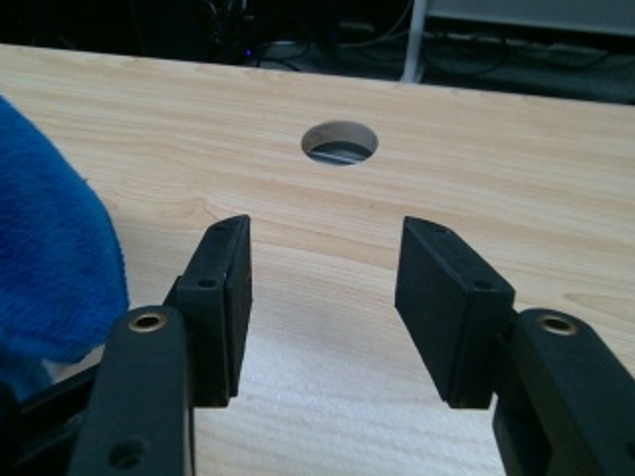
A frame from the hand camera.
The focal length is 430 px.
<question>Which of these is closer to the viewer: the spot at (x=368, y=403) or the spot at (x=171, y=201)?</question>
<answer>The spot at (x=368, y=403).</answer>
<question>Which of these is closer to the viewer: the spot at (x=342, y=129) or the spot at (x=318, y=425)?</question>
<answer>The spot at (x=318, y=425).</answer>
<question>Which of these is closer to the viewer: the spot at (x=495, y=191) or the spot at (x=108, y=80)?</question>
<answer>The spot at (x=495, y=191).</answer>
<question>Please tell me the depth of the spot at (x=225, y=417) as seen from the camera. Give it in cm. No need to be exact.</question>
<answer>About 16 centimetres.</answer>
